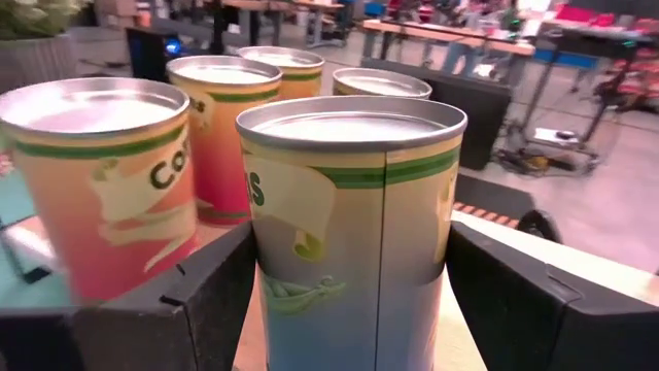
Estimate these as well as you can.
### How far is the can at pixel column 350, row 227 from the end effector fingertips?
approx. 30 mm

